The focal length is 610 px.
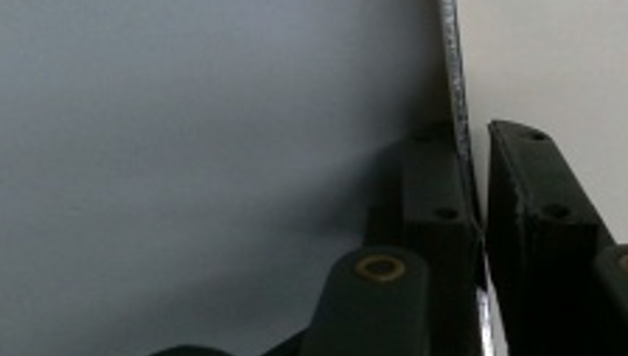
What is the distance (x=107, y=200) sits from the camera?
100 mm

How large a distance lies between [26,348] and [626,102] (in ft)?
0.371

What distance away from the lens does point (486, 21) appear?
0.107m

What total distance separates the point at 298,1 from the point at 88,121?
0.038 metres

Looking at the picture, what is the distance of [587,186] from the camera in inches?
4.48

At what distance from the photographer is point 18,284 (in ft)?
0.325

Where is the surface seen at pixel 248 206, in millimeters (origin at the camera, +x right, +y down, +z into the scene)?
(-10, 5, 104)

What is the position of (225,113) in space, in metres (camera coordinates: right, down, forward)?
(-0.014, -0.010, 0.101)

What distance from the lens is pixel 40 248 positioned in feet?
0.325

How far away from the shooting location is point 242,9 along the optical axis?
100mm

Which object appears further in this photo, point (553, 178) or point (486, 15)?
point (486, 15)

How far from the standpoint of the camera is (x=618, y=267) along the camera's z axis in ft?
0.218

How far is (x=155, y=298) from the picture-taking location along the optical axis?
0.337 feet

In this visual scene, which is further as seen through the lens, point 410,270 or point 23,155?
point 23,155

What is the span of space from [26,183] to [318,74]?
47 millimetres

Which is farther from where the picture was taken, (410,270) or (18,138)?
(18,138)

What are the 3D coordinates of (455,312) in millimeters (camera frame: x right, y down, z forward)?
(17, 16, 72)

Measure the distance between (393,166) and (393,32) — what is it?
2.4 cm

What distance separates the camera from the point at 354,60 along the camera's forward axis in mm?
104

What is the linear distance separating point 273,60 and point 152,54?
1.8 cm
